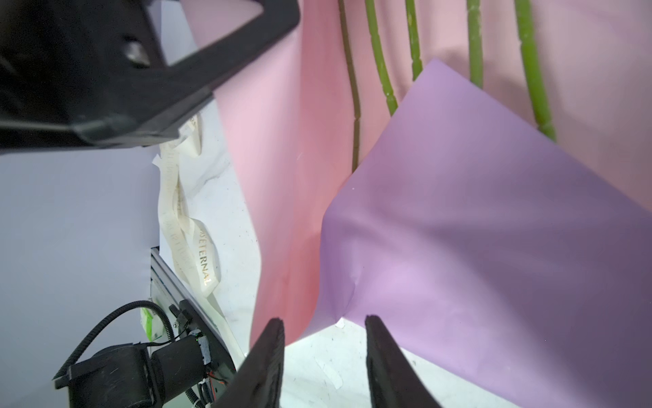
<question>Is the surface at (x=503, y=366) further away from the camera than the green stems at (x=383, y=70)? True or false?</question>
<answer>False</answer>
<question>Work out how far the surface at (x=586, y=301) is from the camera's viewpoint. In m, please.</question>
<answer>Around 0.097m</answer>
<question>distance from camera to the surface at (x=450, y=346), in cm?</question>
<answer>Around 13.1cm</answer>
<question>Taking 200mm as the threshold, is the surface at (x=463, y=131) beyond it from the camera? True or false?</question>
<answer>False</answer>
